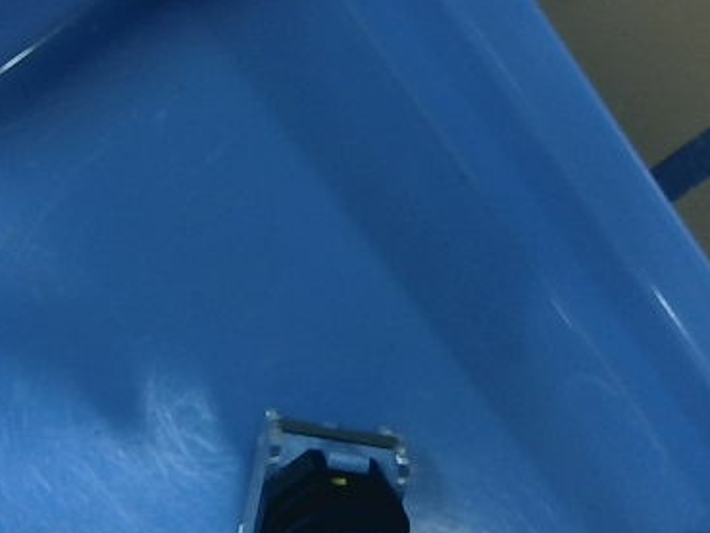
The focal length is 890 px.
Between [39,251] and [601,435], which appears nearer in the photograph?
[39,251]

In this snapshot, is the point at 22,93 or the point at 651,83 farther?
the point at 651,83

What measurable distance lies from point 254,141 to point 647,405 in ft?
0.358

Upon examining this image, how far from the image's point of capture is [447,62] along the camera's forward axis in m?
0.186

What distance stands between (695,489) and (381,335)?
83mm

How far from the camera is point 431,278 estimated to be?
0.668ft

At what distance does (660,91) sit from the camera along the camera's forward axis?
20.8cm

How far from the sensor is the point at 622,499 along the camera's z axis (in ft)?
0.717

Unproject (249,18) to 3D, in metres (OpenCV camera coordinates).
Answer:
(-0.023, -0.053, 0.189)

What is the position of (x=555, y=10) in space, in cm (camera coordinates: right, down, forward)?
(4.5, -5.8, 20.2)

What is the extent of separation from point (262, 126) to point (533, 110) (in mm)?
58

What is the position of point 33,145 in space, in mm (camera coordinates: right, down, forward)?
(-68, -26, 186)

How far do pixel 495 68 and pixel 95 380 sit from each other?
10.8 centimetres

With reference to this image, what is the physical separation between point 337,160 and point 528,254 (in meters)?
0.048

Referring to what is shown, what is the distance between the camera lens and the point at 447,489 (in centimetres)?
21.2

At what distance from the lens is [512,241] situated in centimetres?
20.3

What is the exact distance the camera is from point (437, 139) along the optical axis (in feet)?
0.644

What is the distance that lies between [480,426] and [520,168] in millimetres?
62

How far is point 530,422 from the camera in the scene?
0.212 meters

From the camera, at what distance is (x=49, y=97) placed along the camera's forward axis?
0.609 ft

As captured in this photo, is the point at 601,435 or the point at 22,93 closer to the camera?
the point at 22,93
